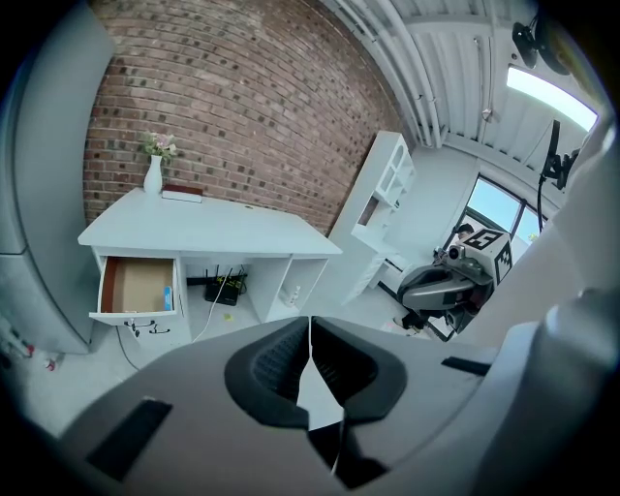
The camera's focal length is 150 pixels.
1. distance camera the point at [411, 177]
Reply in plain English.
It's roughly 2.02 m from the lens.
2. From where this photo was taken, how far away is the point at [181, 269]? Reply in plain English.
It's about 0.54 m away.
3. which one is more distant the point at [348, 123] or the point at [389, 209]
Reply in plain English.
Farther: the point at [389, 209]
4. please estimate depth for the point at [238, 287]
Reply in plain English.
The point at [238, 287] sits about 1.28 m away.
